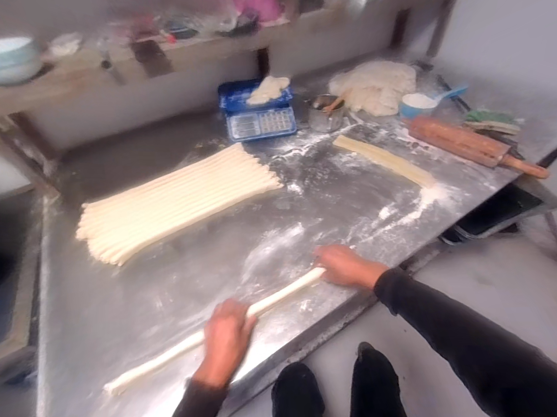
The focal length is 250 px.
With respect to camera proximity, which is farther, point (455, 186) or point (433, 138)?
point (433, 138)

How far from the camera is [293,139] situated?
1.000 meters

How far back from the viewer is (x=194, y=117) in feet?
3.754

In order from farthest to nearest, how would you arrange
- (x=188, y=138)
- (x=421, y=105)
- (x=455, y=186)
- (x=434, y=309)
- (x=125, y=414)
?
(x=188, y=138)
(x=421, y=105)
(x=455, y=186)
(x=125, y=414)
(x=434, y=309)

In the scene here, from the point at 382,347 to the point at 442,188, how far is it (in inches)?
33.05

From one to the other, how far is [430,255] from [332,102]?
0.751 meters

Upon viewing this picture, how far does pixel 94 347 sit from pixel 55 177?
29.54 inches

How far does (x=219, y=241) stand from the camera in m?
0.683

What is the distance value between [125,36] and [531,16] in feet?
5.131

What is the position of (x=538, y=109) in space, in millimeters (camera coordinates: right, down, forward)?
(1038, -394, 991)

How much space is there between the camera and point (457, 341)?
1.182ft

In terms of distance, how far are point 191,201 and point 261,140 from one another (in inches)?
15.01

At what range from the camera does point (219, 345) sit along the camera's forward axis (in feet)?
1.450

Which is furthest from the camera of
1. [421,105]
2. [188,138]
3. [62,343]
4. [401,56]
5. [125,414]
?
[401,56]

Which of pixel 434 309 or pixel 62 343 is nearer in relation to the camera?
pixel 434 309

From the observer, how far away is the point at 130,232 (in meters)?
0.700

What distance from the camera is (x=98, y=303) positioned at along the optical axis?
0.577m

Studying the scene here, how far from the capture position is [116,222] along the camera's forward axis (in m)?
0.720

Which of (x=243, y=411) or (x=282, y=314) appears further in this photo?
(x=243, y=411)

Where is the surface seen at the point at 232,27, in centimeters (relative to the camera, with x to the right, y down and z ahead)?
(-15.1, -59.0, 80.8)

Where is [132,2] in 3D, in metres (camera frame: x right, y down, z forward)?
(-0.549, -0.775, 0.934)

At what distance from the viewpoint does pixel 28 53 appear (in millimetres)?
634

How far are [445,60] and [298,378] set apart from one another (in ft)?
6.027
